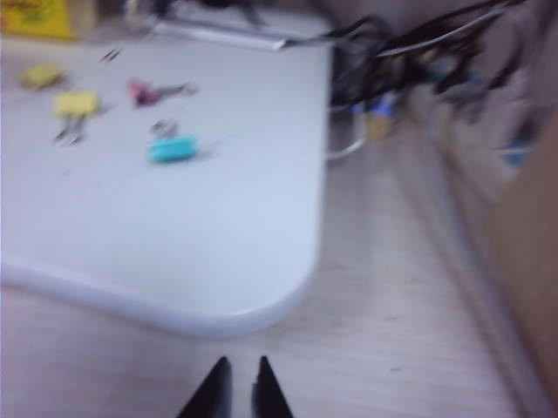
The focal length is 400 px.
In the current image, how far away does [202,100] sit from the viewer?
314 mm

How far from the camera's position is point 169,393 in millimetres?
208

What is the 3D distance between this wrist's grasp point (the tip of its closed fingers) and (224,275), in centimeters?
9.6

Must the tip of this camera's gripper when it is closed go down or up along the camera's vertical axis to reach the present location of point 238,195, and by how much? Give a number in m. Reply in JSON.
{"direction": "up", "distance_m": 0.044}

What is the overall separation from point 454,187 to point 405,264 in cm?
11.7

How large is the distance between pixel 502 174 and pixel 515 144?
46 mm

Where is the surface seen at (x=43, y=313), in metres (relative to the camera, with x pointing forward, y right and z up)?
(0.231, -0.140, -0.061)

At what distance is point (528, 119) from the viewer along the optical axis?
35.1cm

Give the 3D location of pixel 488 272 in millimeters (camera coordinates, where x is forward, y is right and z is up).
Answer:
(291, 149, -47)

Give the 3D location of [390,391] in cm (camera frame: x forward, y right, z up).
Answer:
(21.7, 5.8, -10.0)

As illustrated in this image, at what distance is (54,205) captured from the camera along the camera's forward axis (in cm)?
21.2

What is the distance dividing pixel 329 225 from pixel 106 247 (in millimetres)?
168

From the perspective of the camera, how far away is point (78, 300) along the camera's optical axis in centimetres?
18.6

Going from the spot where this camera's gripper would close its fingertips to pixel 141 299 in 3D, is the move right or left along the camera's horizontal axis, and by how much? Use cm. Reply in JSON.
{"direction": "left", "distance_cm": 5.4}

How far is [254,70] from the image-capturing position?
369 mm

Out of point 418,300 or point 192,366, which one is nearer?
point 192,366

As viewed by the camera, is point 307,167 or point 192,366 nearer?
point 192,366

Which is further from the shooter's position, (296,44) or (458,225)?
(296,44)

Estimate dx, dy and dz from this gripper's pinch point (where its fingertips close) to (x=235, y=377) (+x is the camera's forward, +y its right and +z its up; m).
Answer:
(0.119, -0.017, -0.055)

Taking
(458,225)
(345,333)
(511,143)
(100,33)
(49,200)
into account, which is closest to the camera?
(49,200)

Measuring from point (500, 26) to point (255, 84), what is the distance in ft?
1.007

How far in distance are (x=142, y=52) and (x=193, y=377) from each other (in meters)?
0.293

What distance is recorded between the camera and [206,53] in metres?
0.385

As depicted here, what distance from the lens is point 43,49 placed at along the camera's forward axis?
35.1 centimetres

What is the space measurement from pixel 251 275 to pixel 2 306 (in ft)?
0.509

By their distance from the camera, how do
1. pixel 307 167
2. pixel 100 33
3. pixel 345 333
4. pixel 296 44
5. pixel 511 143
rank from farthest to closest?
pixel 296 44 > pixel 100 33 > pixel 511 143 > pixel 307 167 > pixel 345 333

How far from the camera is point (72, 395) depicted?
7.92 inches
